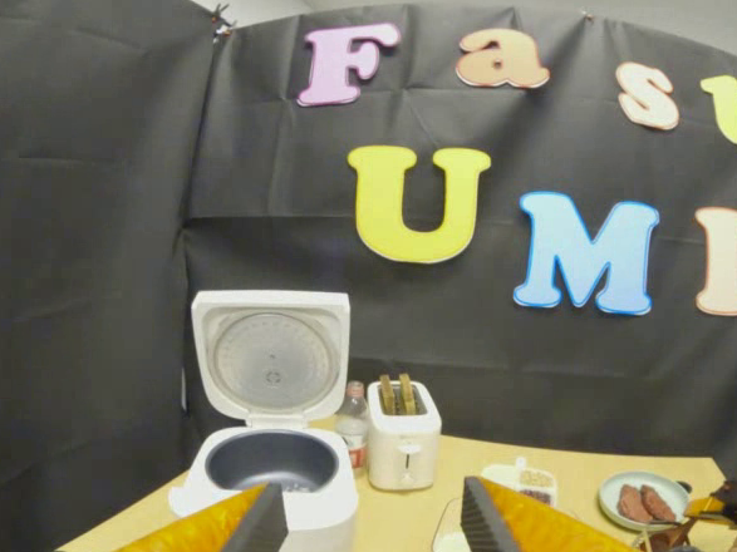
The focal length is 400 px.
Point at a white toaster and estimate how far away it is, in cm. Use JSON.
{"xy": [403, 444], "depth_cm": 72.9}
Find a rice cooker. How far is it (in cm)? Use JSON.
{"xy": [318, 523], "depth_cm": 41.0}
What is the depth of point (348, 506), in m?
0.437
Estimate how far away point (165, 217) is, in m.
1.051
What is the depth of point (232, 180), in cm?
110.6
